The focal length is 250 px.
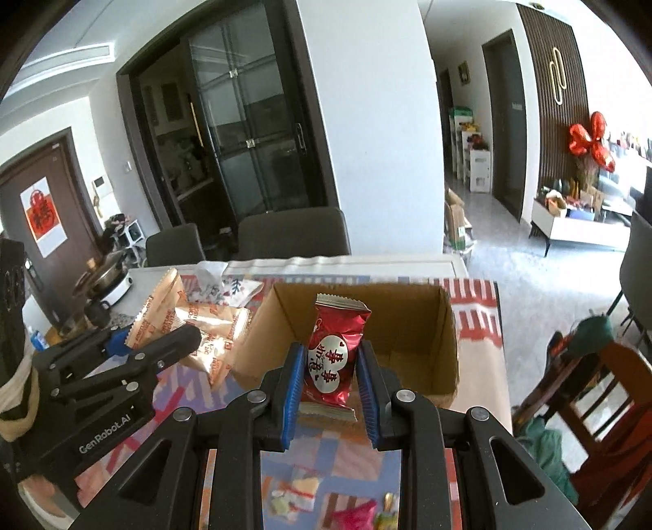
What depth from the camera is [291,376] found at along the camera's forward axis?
0.089 m

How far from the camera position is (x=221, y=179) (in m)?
1.515

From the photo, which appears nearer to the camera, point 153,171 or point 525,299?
point 525,299

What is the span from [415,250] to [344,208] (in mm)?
487

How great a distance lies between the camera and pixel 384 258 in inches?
24.59

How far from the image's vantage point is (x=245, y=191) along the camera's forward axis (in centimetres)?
155.7

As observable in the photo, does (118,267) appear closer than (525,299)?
Yes

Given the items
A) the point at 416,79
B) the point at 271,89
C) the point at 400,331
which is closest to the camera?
the point at 400,331

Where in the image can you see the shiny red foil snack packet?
(332,359)

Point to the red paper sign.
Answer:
(41,214)

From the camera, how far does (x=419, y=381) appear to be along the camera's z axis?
1.081ft

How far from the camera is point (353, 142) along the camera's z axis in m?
1.134

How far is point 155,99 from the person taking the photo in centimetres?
154.0

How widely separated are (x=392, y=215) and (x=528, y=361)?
1.112 meters

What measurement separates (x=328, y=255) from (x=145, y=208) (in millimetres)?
1901

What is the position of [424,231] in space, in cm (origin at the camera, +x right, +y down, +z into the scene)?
(54.8, -28.3, 135.9)

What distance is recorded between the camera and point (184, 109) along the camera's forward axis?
2.046 metres

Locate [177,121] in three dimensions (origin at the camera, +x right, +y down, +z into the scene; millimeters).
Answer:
(-1679, -1759, 1973)

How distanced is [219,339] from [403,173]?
1.266 metres
